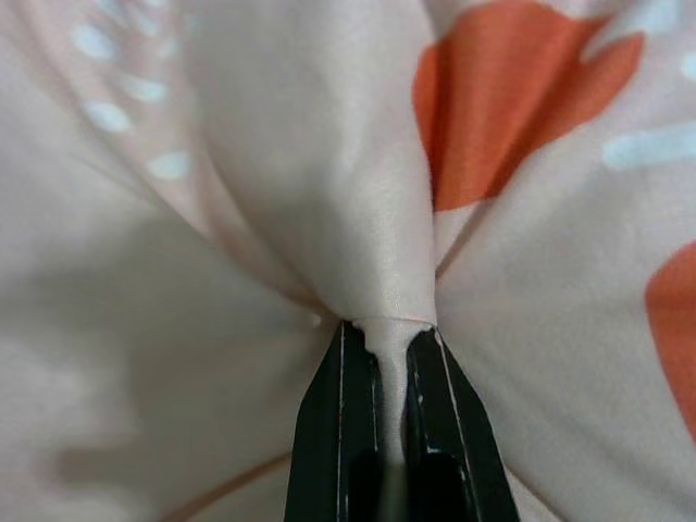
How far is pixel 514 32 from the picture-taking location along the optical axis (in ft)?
0.28

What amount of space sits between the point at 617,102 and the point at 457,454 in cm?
6.9

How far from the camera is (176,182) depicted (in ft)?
0.35

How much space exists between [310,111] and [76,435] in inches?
3.75

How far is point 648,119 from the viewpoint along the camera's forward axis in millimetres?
81

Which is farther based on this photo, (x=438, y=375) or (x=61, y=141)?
(x=61, y=141)

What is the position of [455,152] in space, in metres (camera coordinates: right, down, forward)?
(0.020, -0.021, 0.088)

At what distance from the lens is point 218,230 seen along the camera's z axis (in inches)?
4.13

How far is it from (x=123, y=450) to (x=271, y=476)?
3.7cm

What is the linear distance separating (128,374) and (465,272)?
0.278 feet

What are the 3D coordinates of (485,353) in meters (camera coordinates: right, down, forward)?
(0.027, 0.019, 0.090)

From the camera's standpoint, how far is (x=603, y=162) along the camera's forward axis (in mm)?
83

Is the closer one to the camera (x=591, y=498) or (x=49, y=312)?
(x=591, y=498)

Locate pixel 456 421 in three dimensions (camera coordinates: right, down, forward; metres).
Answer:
(0.017, 0.026, 0.071)

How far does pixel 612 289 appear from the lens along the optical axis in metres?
0.08

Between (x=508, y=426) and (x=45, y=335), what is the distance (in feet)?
0.36

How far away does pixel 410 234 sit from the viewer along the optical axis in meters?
0.08

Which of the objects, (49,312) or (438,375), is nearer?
(438,375)

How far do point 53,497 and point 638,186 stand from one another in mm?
143

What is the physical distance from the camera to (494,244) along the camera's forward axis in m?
0.09

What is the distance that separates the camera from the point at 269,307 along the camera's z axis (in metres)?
0.10
